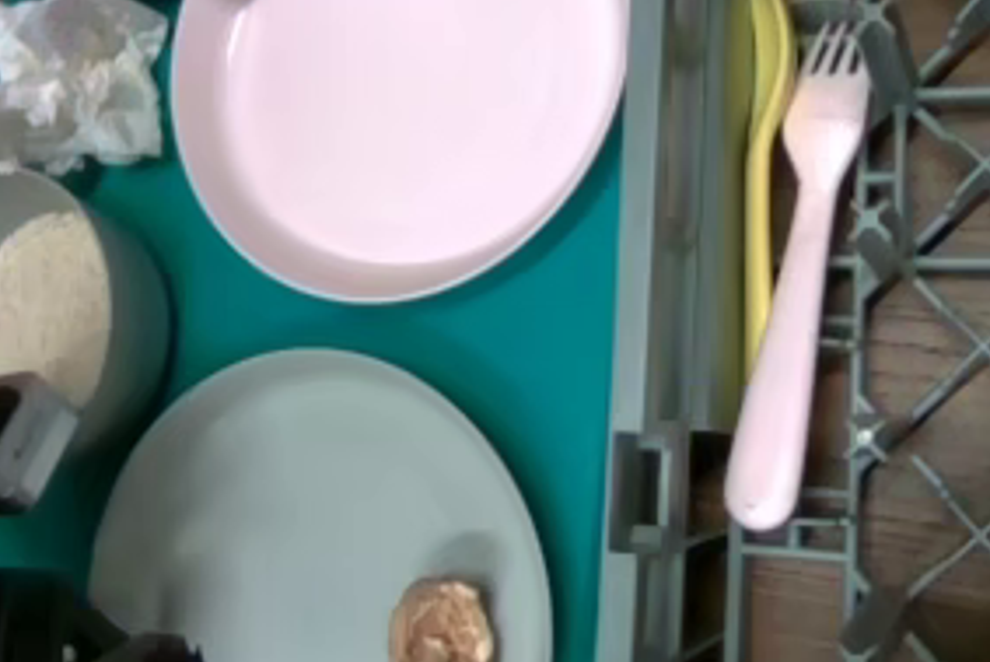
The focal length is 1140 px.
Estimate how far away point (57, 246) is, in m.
0.455
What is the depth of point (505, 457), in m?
0.396
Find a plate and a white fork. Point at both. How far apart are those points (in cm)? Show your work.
Plate: pixel (404, 29), depth ~ 42.6 cm
White fork: pixel (823, 131), depth ~ 34.0 cm
Difference in the image plane ~ 15.0 cm
Depth difference = 42.6 - 34.0 = 8.6 cm
Straight-line distance = sqrt(difference in the image plane**2 + depth difference**2) = sqrt(15.0**2 + 8.6**2) = 17.3 cm
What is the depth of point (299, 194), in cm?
43.1
